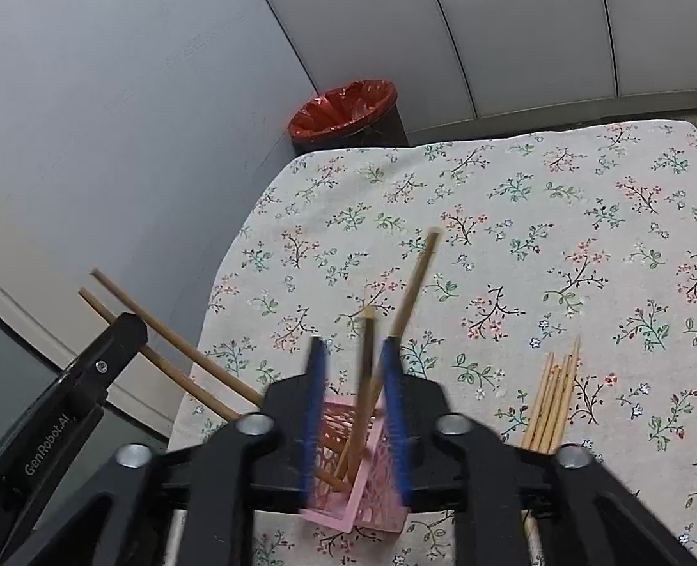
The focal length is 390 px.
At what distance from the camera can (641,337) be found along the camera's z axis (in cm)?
24.3

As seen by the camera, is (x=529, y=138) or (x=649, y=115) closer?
(x=529, y=138)

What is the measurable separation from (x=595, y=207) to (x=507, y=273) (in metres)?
0.120

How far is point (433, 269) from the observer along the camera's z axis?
1.247 feet

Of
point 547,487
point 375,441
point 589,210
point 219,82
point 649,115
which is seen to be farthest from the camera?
point 649,115

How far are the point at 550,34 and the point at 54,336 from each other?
1045 mm

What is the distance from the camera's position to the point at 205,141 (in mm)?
635

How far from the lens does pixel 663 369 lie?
0.219 meters

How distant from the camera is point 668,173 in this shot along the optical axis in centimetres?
30.6

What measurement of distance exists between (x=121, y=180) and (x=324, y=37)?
0.644m

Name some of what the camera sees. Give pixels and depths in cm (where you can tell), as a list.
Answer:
- pink perforated basket (355, 469)
- floral tablecloth (579, 245): 31.9 cm
- blurred chopstick (364, 386)
- red-lined bin (345, 114)

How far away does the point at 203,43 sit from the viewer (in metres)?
0.616

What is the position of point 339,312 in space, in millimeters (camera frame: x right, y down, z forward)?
(-9, 30, 397)

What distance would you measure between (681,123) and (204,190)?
738mm

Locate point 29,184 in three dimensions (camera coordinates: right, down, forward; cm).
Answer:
(-39.6, -11.2, 35.7)

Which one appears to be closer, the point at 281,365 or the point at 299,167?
the point at 281,365

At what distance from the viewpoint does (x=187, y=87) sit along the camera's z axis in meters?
0.593

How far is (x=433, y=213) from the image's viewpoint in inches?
16.76
